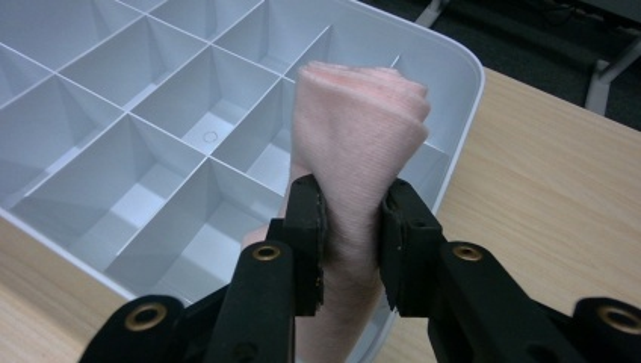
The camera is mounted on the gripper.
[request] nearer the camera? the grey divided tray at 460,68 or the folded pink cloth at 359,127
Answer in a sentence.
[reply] It looks like the folded pink cloth is nearer.
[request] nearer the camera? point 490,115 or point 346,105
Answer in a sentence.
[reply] It looks like point 346,105 is nearer.
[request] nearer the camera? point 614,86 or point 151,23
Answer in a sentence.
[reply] It looks like point 151,23 is nearer.
